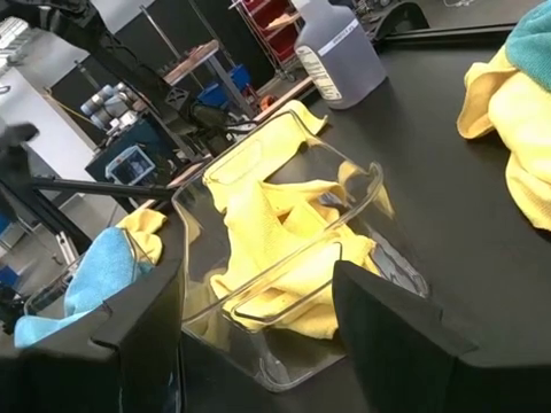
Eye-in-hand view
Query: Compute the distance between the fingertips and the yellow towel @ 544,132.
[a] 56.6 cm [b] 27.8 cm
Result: b
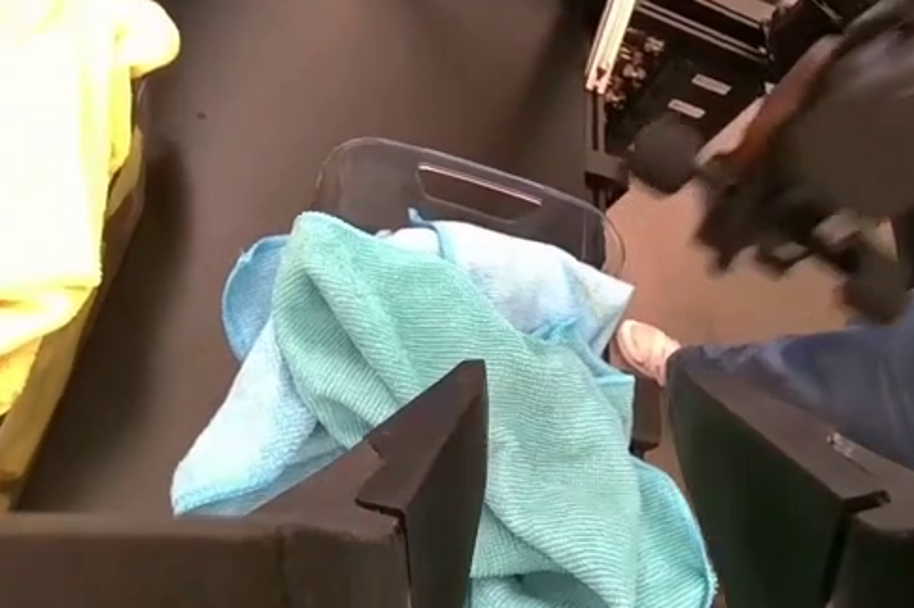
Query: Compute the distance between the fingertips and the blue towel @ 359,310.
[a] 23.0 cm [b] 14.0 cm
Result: b
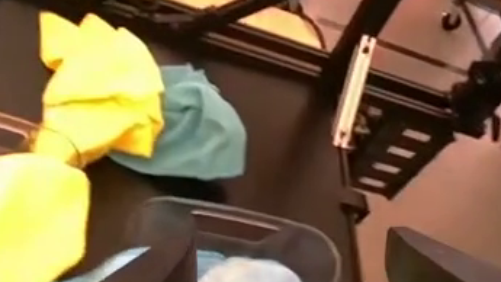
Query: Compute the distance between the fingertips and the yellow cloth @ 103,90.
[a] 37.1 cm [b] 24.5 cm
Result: a
